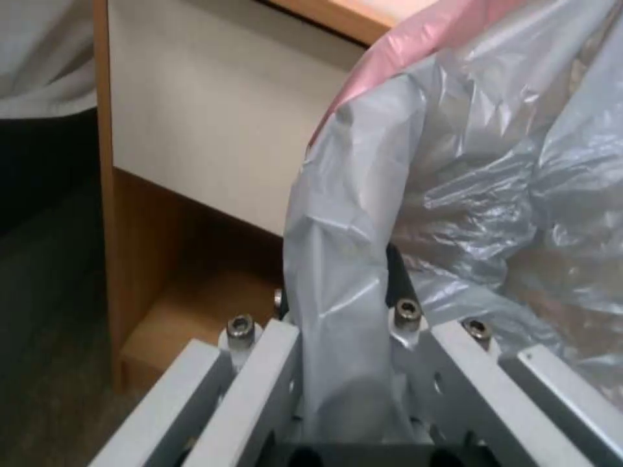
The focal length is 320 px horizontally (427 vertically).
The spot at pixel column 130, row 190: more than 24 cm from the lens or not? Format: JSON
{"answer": true}

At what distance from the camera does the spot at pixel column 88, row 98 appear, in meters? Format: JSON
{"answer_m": 0.310}

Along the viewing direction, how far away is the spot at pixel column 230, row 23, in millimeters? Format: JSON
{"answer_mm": 232}

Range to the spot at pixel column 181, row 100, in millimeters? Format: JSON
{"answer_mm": 267}

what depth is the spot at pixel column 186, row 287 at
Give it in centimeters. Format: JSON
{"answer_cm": 55.7}

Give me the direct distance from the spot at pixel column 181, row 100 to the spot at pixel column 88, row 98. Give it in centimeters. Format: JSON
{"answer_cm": 12.0}

